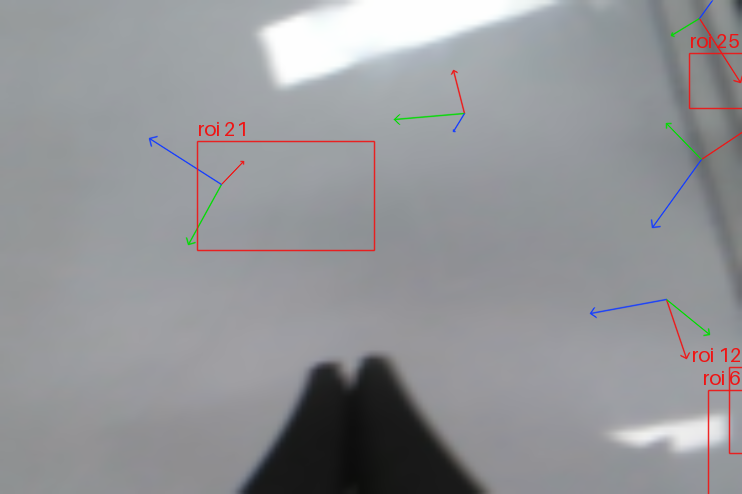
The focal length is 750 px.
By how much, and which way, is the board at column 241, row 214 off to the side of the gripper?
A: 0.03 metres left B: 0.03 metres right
A

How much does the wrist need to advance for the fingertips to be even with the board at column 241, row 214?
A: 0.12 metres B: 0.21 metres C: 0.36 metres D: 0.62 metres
A

